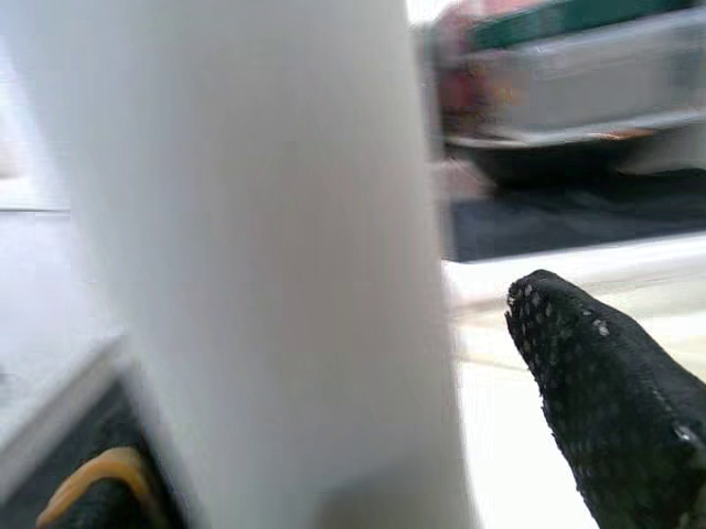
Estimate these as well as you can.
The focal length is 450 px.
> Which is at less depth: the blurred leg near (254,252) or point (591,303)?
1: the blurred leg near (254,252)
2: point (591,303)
1
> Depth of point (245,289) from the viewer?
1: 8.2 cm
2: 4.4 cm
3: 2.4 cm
2
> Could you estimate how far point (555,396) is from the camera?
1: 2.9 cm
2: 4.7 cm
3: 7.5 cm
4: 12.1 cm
3
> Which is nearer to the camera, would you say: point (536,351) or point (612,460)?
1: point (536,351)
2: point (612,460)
2
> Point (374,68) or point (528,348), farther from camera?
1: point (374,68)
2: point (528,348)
2
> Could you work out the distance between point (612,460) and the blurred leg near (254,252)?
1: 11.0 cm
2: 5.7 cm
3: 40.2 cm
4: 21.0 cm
2
